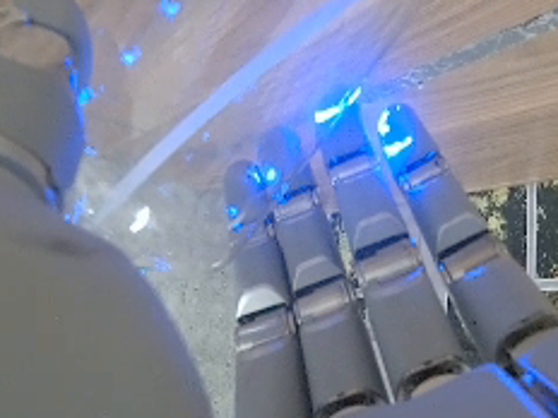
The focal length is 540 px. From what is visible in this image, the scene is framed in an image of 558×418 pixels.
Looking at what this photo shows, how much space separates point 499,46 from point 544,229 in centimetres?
28.4

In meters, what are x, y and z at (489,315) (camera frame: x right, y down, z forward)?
(0.041, 0.019, 0.100)

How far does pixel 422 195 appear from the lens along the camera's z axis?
132 mm

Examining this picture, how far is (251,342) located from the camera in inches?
5.08

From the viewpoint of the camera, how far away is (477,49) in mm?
333

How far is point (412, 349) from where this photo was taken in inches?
3.99

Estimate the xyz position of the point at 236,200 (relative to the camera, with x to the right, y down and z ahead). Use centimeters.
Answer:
(-1.1, -0.1, 15.1)

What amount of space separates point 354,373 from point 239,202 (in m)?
0.058

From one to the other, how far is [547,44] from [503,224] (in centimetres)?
30.8

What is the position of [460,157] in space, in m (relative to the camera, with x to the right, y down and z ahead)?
(0.180, -0.045, 0.523)

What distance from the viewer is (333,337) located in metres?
0.119

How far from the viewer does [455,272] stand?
0.372 ft

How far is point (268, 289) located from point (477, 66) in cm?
27.7

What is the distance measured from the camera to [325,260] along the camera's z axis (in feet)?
0.433

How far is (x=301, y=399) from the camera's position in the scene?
11.5cm

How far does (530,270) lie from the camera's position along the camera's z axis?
0.547m
